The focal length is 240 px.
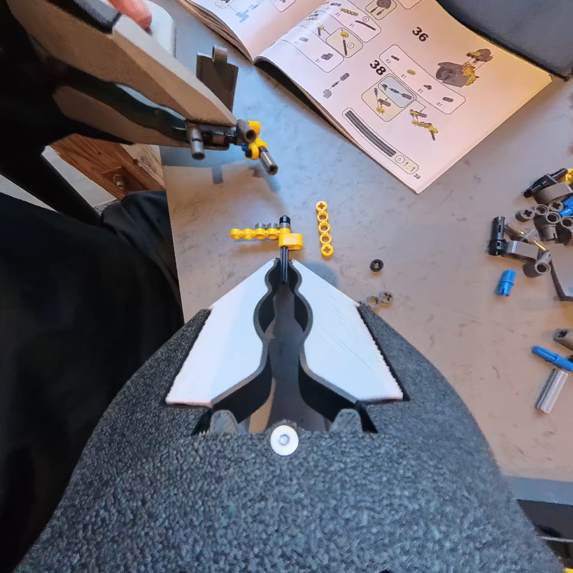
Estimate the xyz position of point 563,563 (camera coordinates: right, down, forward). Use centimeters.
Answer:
(9.8, 9.8, 8.5)

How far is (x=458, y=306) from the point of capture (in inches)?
5.52

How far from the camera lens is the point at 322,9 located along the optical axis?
0.19m

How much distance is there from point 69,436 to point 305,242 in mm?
197

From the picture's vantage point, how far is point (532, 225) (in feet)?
0.48

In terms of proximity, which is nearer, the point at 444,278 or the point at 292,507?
the point at 292,507

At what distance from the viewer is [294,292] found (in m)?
0.13

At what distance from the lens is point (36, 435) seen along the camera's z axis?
14.1 centimetres

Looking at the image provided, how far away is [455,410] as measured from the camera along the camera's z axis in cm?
6.2

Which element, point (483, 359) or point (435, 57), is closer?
point (483, 359)

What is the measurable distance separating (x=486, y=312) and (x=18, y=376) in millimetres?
273

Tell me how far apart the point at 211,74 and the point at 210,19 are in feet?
0.46

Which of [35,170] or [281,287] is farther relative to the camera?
[35,170]

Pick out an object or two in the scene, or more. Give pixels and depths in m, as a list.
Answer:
- black bush (376,265): 0.153 m
- open instruction booklet (403,77): 0.179 m
- loose yellow beam (324,229): 0.164 m

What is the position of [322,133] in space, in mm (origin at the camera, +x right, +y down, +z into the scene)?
(27, -116, 183)

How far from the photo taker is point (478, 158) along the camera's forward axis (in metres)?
0.16

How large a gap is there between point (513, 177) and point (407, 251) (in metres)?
0.08

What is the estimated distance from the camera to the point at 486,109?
0.17 meters
